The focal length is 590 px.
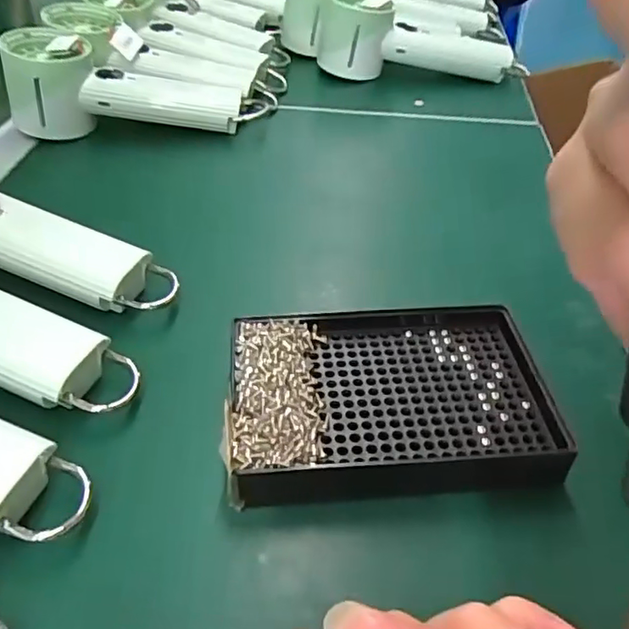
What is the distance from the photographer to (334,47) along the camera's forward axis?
55.4 cm

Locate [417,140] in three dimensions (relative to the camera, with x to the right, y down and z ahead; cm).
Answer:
(8.5, -14.3, 49.7)

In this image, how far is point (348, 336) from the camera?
0.293m

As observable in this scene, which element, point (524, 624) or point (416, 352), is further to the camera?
point (416, 352)

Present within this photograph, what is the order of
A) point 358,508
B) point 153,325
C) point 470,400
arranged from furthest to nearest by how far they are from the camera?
point 153,325
point 470,400
point 358,508

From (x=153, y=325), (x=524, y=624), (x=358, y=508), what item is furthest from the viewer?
(x=153, y=325)

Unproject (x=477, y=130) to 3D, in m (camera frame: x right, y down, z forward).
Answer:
(0.136, -0.153, 0.503)

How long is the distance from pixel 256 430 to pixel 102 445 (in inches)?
3.02

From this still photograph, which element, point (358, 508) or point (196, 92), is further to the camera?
point (196, 92)

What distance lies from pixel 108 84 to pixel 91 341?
26.6 centimetres

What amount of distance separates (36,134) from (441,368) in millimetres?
365

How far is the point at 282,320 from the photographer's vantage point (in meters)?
0.284

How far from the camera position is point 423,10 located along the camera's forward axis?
613mm

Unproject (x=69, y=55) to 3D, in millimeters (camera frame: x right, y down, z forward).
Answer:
(-182, -192, 442)

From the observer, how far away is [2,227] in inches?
12.29

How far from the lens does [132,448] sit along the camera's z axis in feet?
0.861

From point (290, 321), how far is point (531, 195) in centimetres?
26.5

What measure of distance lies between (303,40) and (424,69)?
0.125 metres

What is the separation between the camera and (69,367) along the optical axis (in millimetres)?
259

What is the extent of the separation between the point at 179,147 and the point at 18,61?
0.123 m

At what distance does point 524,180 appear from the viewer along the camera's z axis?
463 mm

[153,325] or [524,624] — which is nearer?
[524,624]

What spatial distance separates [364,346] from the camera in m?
0.287
